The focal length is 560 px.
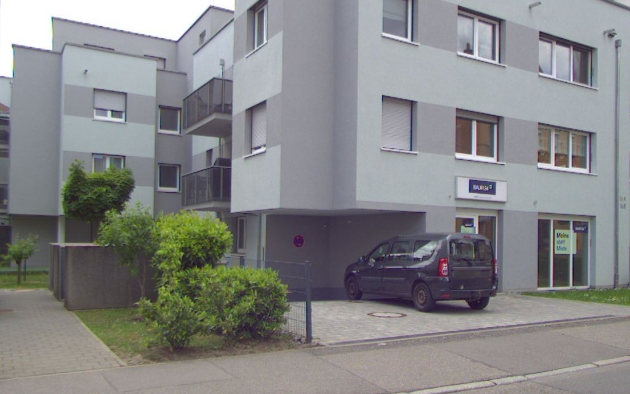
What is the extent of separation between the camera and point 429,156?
595 inches

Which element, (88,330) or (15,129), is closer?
(88,330)

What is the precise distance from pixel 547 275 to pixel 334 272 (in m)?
6.80

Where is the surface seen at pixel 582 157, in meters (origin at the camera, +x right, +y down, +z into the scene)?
(9.01, -1.26, 18.83)

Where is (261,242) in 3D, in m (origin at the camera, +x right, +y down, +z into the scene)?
(-1.73, 1.40, 18.17)

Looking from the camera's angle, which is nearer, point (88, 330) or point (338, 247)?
point (88, 330)

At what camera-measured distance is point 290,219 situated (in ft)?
61.0

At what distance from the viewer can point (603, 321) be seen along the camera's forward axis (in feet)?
33.5

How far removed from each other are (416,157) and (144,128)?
50.6 feet

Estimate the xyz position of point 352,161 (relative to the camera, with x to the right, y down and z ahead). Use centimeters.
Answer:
(91, -84, 1382)

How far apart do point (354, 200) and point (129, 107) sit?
617 inches

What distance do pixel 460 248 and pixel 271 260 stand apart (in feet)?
24.0

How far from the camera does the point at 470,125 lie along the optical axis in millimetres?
16231

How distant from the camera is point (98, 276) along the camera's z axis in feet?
38.1

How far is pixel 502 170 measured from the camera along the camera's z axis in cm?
1651

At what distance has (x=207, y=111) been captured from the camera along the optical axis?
734 inches

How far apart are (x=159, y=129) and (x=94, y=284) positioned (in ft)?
57.2

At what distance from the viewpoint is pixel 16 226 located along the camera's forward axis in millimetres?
25733

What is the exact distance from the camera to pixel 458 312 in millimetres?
11293

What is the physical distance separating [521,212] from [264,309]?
1141cm

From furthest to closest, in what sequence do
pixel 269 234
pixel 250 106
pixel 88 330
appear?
pixel 269 234 → pixel 250 106 → pixel 88 330

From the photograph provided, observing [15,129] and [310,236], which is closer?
[310,236]

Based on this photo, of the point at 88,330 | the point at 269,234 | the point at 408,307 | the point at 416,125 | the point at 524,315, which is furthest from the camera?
the point at 269,234
